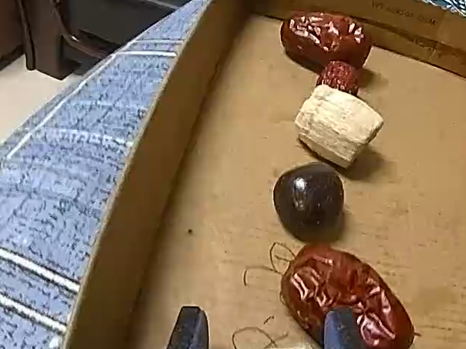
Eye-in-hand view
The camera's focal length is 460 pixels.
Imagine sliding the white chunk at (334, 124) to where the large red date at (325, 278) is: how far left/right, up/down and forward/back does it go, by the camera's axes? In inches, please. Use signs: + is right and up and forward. (-0.4, -2.1, -1.9)
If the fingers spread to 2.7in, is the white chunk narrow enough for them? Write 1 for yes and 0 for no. 1
